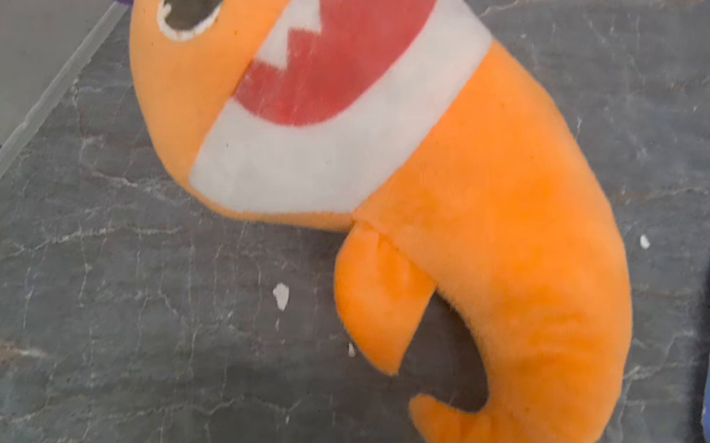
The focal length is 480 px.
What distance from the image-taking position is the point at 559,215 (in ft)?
0.479

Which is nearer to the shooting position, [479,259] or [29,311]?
[479,259]

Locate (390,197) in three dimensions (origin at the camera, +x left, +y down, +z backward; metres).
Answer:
(-0.010, -0.006, -0.149)

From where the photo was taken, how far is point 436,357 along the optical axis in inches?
6.74

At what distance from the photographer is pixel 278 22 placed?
0.140 meters

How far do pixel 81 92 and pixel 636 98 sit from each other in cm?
27.2

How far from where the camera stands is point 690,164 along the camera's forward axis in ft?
0.717

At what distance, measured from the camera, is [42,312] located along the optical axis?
178 mm

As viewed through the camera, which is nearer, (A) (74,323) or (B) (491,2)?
(A) (74,323)

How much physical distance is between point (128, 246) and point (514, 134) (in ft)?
0.501

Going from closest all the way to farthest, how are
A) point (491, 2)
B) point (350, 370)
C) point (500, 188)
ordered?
point (500, 188)
point (350, 370)
point (491, 2)

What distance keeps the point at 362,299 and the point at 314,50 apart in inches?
2.83

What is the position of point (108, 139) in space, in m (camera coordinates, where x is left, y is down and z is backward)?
(0.120, -0.037, -0.227)

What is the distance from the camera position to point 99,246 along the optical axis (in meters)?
0.194

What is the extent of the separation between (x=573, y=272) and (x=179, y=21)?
0.442 feet

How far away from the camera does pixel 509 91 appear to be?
15.0 cm

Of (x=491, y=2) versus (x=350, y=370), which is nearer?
(x=350, y=370)

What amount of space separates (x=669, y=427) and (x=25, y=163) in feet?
0.917

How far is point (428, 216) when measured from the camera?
0.488 ft

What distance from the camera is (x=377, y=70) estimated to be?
0.141 metres

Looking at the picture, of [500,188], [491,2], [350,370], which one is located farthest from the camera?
[491,2]

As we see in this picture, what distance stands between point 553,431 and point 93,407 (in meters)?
0.150

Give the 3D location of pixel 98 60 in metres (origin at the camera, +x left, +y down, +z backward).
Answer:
(0.141, -0.082, -0.259)
